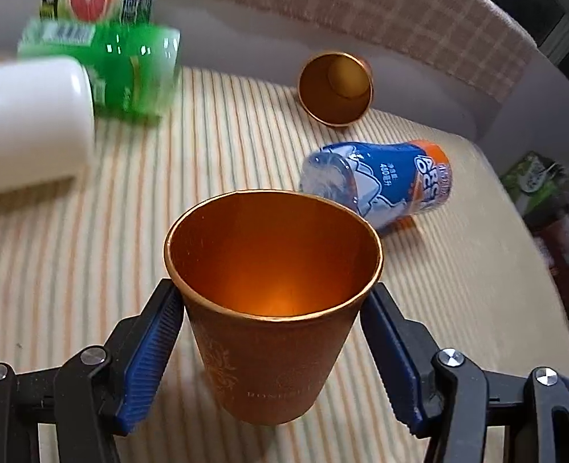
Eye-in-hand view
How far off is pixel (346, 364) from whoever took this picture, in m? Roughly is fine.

Its depth is about 0.20m.

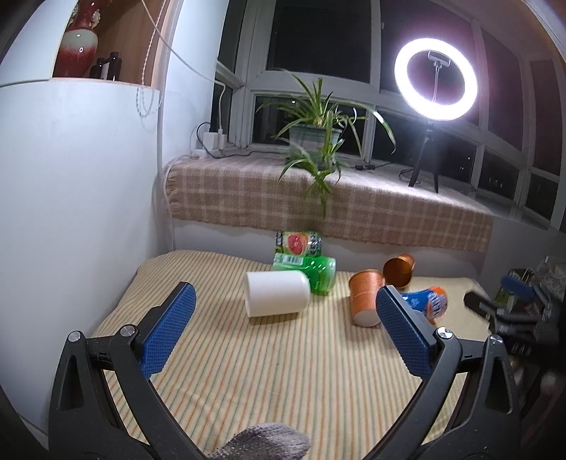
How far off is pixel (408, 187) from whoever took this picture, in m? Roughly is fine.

Its depth is about 0.50m.

